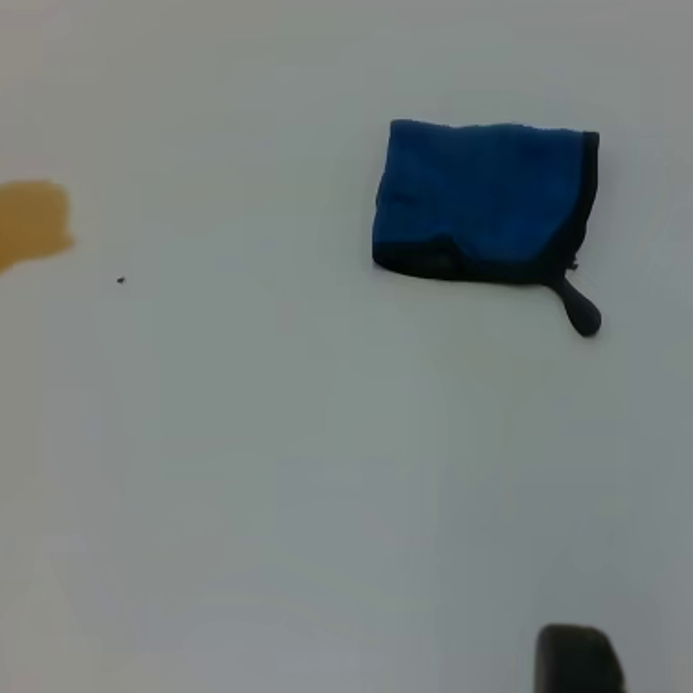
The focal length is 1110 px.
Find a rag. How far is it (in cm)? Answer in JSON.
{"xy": [483, 200], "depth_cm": 60.9}
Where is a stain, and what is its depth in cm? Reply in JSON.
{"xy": [2, 228], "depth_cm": 61.4}
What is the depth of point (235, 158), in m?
0.641
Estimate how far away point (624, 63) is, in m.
0.681
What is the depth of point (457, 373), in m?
0.563
